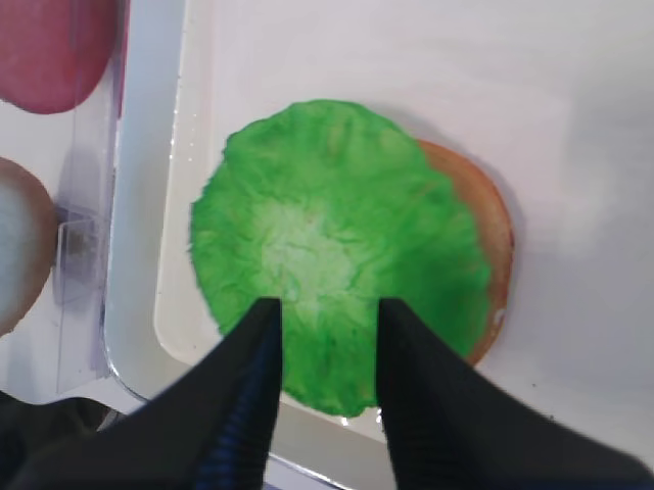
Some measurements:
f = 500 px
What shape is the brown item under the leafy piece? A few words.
Round, like a disc
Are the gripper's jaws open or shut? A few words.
Open, with a gap
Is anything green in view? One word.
Yes
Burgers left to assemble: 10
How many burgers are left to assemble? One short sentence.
There are 10 burgers left to assemble.
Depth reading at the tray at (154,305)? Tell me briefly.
Around 259 mm.
